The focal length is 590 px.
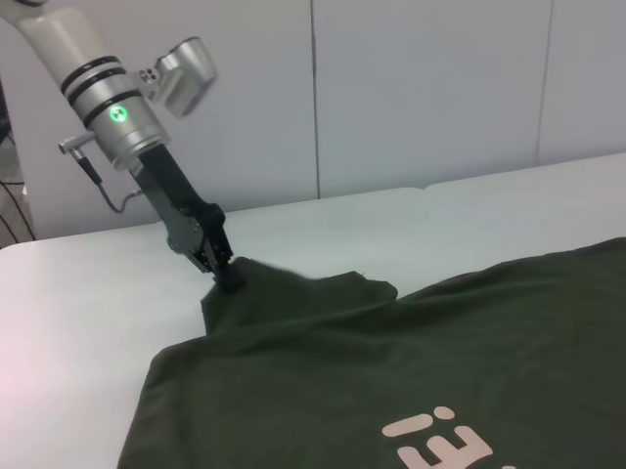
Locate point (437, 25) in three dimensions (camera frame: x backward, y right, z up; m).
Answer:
(-0.874, 0.174, 0.309)

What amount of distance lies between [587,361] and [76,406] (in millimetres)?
398

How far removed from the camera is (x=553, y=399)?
431mm

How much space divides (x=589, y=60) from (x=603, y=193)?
0.259 metres

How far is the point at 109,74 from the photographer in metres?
0.502

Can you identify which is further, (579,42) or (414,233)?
(579,42)

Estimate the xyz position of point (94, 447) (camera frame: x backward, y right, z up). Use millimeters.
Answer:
(-411, -154, -145)

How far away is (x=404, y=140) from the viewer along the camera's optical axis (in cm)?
92.5

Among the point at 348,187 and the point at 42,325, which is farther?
the point at 348,187

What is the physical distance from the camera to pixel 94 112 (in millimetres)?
501

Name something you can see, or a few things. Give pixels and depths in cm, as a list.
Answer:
- pale panelled wall [421, 88]: 90.1 cm

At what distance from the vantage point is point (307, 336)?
20.39 inches

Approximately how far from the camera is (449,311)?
555mm

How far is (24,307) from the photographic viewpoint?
60.6 centimetres

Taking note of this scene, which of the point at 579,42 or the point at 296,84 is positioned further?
the point at 579,42

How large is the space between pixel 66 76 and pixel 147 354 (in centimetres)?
24.3

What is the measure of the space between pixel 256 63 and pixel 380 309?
424 mm

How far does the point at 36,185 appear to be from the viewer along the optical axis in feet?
2.603
